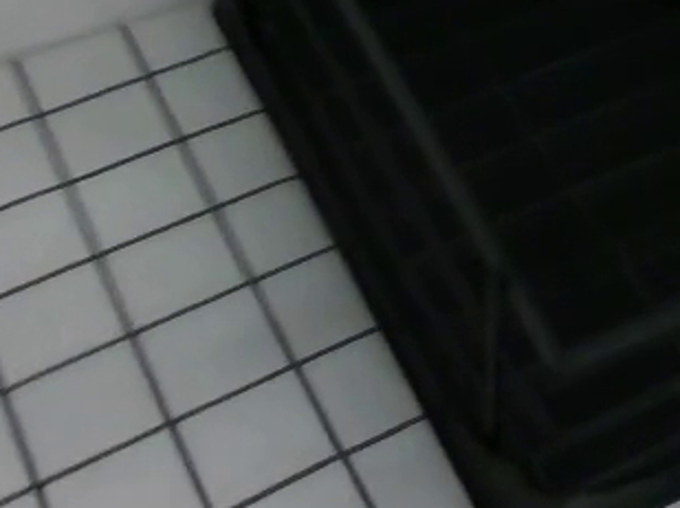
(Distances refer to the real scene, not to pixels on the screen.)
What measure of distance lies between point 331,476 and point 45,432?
0.344ft

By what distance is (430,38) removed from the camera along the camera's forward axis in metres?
0.583

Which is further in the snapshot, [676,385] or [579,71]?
[579,71]

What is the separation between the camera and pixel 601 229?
51.6 cm

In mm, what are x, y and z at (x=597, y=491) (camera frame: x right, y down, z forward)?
(83, 77, 434)

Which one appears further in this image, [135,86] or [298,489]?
[135,86]

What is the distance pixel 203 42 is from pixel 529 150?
0.164 m

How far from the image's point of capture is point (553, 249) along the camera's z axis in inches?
20.16

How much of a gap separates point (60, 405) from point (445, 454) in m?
0.142

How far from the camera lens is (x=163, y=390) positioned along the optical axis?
49.8 centimetres

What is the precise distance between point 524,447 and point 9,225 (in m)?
0.236

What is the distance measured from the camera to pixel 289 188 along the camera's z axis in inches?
21.88

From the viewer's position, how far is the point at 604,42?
22.69 inches

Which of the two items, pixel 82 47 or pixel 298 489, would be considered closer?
pixel 298 489

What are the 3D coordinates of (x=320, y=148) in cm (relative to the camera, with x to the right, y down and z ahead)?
(-0.8, -4.3, 53.7)

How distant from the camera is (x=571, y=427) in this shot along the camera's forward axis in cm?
44.8

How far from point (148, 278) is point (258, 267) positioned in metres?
0.043

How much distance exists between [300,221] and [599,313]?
0.420ft

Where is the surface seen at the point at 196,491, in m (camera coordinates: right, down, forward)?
(-0.050, 0.083, 0.473)

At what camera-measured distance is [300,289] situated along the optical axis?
0.524 metres

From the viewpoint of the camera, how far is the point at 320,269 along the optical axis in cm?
52.9
